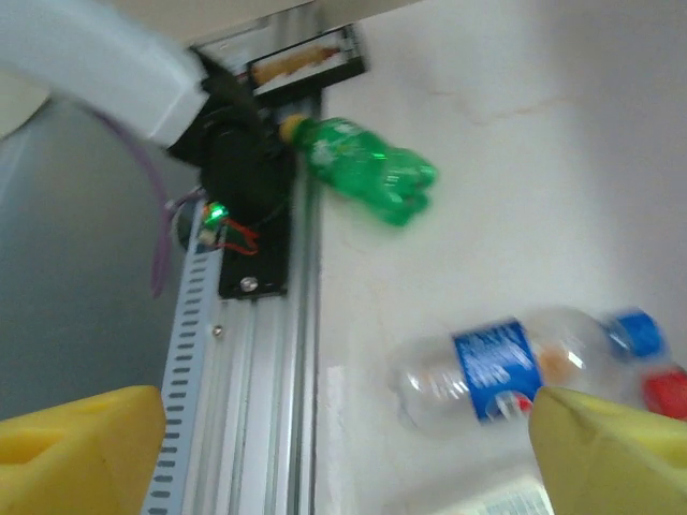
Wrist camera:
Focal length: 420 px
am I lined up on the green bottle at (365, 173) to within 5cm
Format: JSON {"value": true}
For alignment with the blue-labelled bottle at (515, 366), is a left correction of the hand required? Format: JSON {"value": false}
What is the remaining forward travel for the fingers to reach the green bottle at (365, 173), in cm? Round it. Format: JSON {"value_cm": 27}
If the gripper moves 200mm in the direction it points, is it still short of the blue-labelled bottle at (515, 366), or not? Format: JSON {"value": false}
